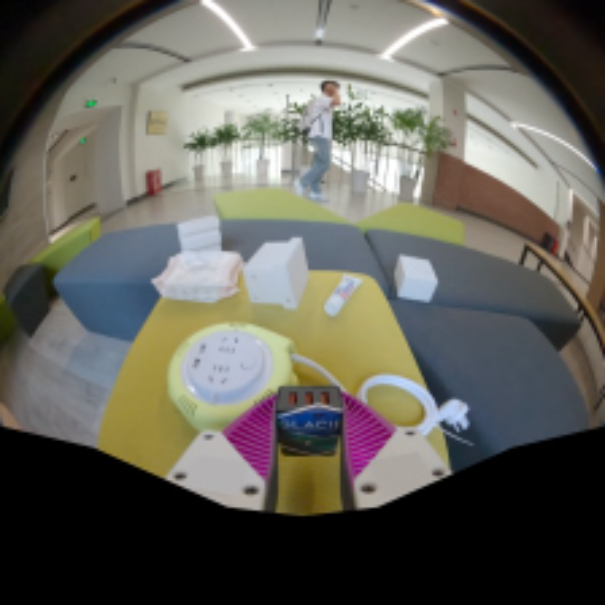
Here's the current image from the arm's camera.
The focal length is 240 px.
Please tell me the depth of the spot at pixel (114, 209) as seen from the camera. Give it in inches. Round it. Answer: 133
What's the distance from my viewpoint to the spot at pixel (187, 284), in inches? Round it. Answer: 14
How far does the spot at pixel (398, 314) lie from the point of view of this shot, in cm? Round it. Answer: 45
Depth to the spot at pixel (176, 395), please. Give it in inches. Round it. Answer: 8
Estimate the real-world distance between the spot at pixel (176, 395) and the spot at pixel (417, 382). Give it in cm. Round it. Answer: 28
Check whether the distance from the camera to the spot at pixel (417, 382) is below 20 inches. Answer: yep
